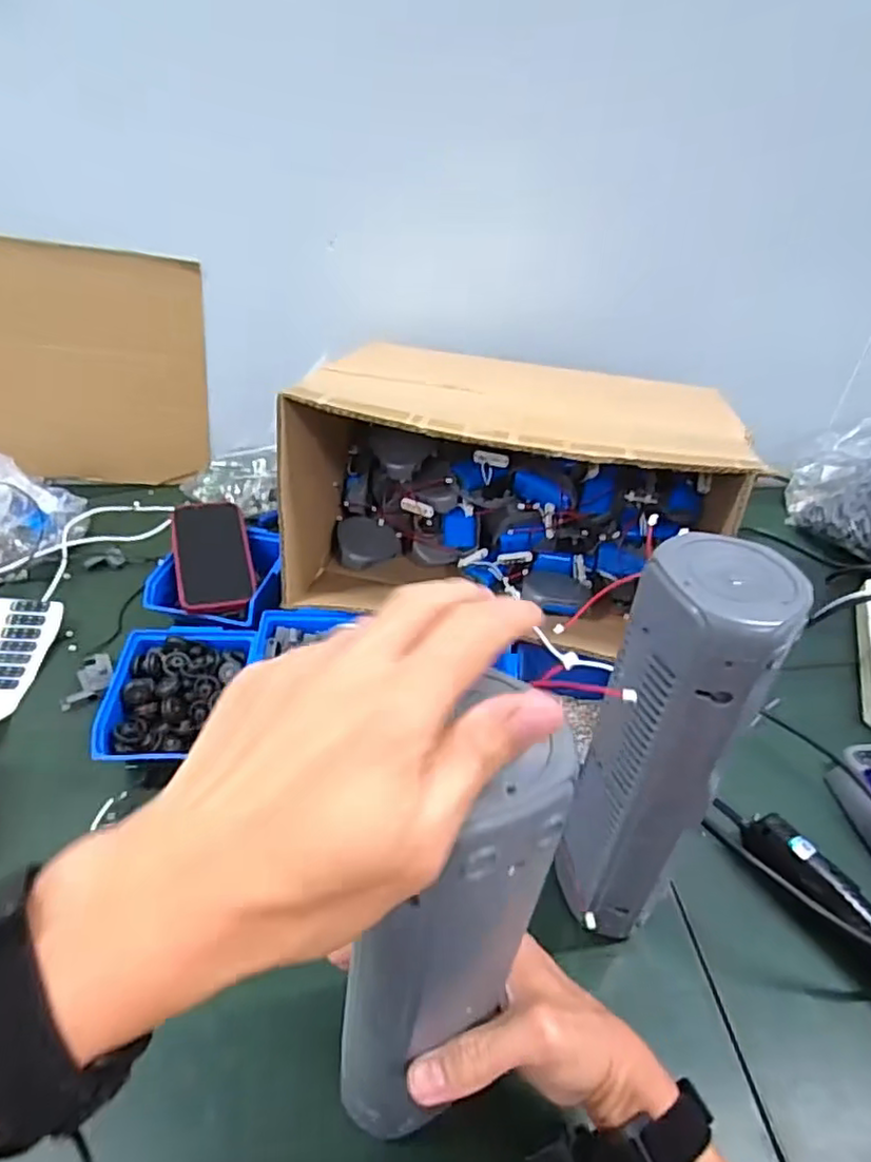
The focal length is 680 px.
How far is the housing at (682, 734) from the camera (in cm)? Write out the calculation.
Edge pixels: (759, 544), (570, 912)
Actual size ≈ 26.4 cm
Size in the image = √((759 − 570)² + (912 − 544)²) = 414 px
Depth = focal length × actual size ÷ size in the image = 680 × 26.4 ÷ 414 = 43.4 cm
